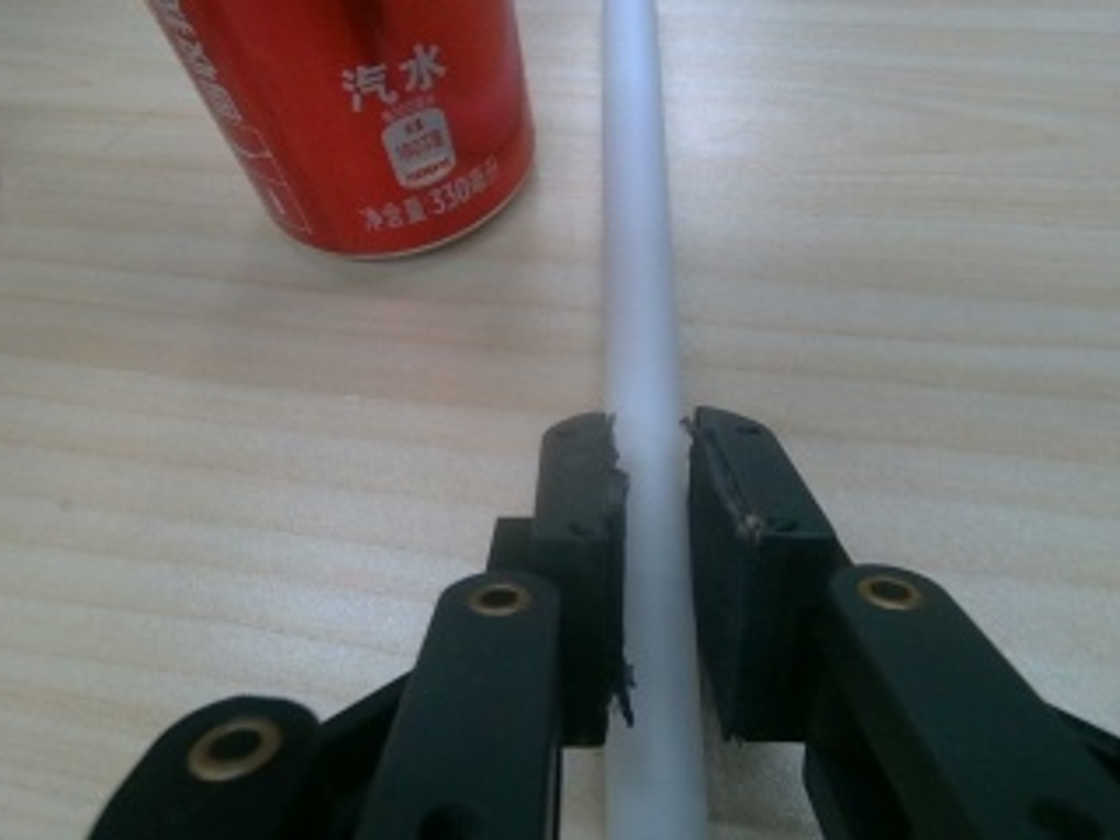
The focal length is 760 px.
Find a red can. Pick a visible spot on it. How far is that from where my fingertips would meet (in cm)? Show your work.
Where the fingertips would meet: pixel (639, 478), depth ≈ 11.2 cm
Red can: pixel (362, 92), depth ≈ 11.2 cm
Ahead = object depth − fingertip depth = 11.2 − 11.2 = 0.0 cm
Right of the fingertips ≈ -4.1 cm
Down from the fingertips ≈ -5.7 cm
Distance = √(ahead² + right² + down²) = √(0.0² + (-4.1)² + (-5.7)²) = 7.0 cm
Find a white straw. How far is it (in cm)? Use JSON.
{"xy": [656, 757], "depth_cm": 7.9}
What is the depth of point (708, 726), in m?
0.085
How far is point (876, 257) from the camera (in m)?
0.139
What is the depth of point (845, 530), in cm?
11.3
